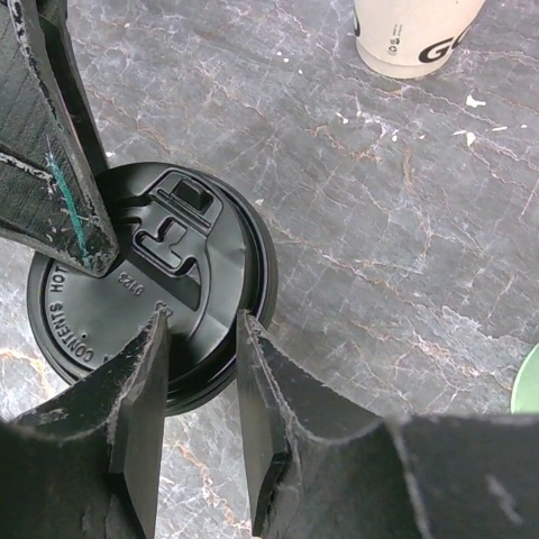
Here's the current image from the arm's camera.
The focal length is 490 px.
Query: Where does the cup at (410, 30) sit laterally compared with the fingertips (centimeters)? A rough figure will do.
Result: right 11 centimeters
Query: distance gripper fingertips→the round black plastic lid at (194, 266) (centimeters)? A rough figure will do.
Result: ~2 centimeters
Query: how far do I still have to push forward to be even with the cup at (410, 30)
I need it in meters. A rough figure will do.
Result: ~0.18 meters
